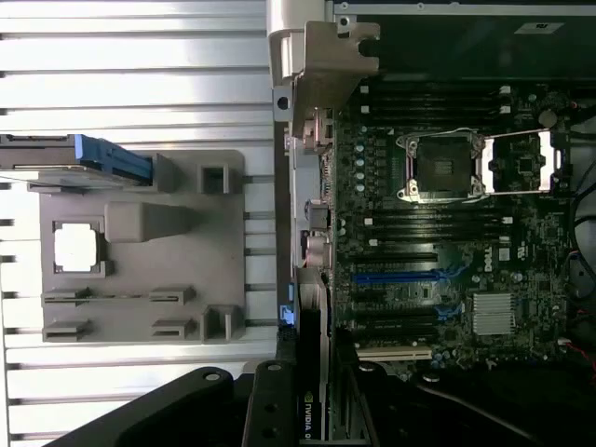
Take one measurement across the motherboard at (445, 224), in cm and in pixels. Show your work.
Physical size ≈ 30.2 cm
Opposite edges: (441, 367), (449, 84)
Size in the image = √((449 − 441)² + (367 − 84)²) = 283 px
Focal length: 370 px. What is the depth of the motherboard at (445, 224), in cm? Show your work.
Depth = focal length × physical size / size in the image = 370 × 30.2 / 283 = 39.5 cm
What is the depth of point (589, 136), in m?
0.409
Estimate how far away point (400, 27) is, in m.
0.258
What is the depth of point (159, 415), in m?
0.081
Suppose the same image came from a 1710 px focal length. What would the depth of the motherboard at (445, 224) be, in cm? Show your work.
Depth = focal length × physical size / size in the image = 1710 × 30.2 / 283 = 182.5 cm
